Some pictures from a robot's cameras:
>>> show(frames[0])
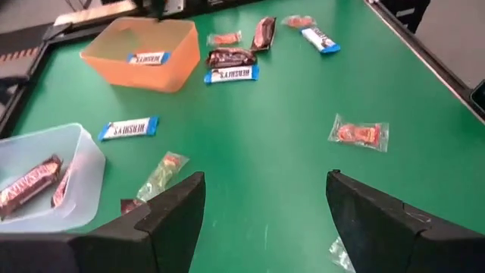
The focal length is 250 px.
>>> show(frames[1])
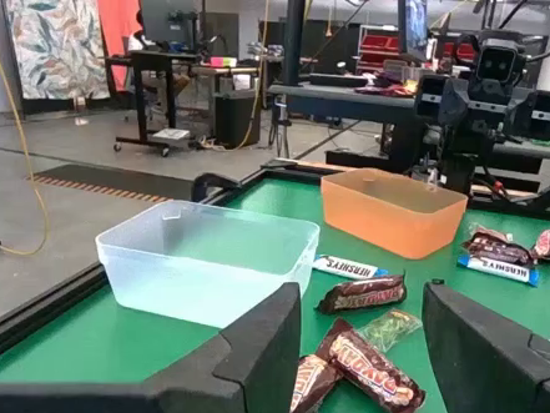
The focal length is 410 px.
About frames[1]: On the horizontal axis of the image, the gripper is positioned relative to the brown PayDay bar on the left.
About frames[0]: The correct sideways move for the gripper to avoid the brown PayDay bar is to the right.
